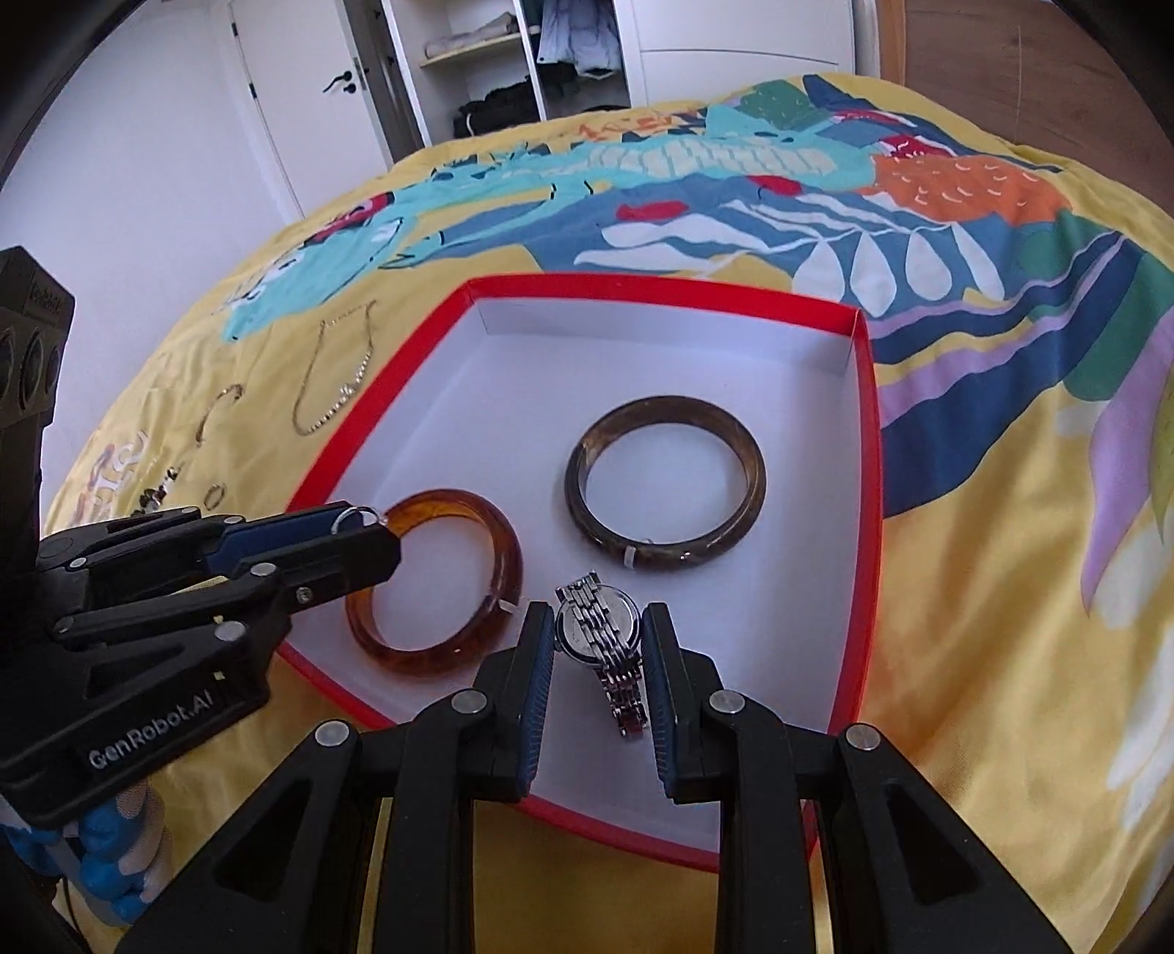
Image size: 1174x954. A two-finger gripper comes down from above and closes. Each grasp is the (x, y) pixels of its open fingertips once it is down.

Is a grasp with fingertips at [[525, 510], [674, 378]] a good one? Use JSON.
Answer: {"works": false, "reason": "slips"}

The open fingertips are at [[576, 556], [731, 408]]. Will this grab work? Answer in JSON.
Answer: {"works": true}

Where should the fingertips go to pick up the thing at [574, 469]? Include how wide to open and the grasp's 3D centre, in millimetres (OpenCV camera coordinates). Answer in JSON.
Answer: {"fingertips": [[547, 489], [780, 467]], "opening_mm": 90, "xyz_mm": [25, -9, 168]}

